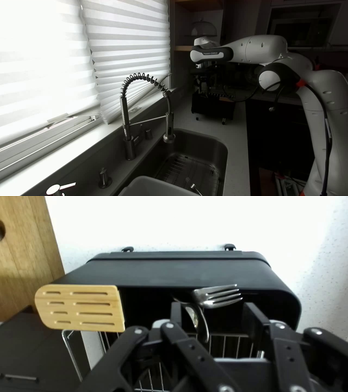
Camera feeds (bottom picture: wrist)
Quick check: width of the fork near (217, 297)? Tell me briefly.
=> The fork near (217, 297) has a width of 0.022m.
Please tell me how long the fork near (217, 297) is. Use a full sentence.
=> From one end to the other, the fork near (217, 297) is roughly 0.047m.
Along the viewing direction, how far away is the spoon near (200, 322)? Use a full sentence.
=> From the viewpoint of this photo, the spoon near (200, 322) is 0.230m away.
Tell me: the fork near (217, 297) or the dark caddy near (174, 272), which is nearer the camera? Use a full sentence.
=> The nearer to the camera, of the fork near (217, 297) and the dark caddy near (174, 272), is the fork.
